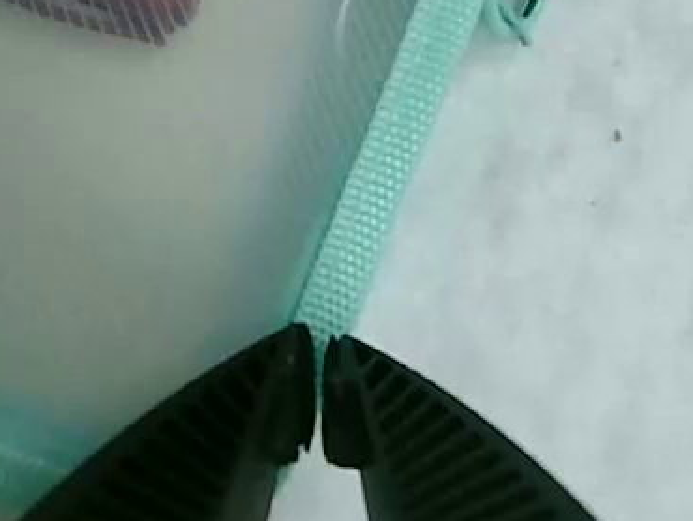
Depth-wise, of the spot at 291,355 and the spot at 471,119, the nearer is the spot at 291,355.
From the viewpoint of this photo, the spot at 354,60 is 15.3 centimeters away.
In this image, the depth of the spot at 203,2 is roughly 15.2 centimeters.
